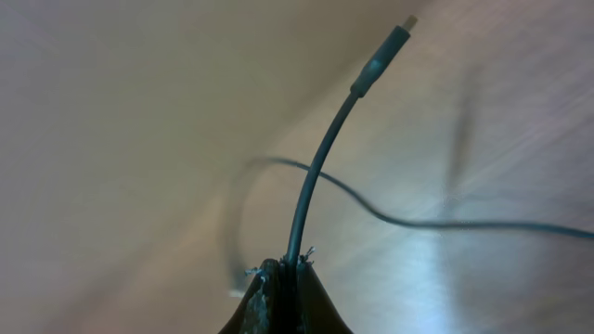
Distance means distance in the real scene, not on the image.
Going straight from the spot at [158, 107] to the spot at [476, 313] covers 30 cm.
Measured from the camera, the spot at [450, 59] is 27 cm away.
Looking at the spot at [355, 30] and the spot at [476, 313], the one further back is the spot at [355, 30].
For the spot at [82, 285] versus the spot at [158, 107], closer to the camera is the spot at [158, 107].
